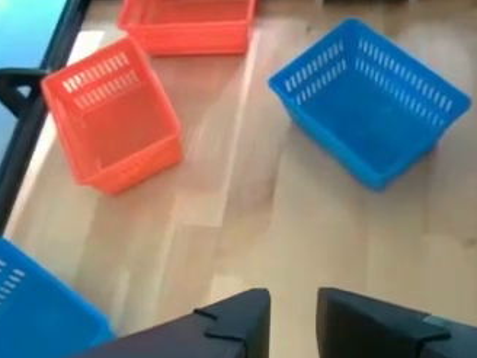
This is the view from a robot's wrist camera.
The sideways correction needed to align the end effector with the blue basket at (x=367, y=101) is 11.4 centimetres to the right.
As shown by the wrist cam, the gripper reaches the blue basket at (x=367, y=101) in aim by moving up.
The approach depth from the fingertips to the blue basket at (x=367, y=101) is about 42.3 centimetres.
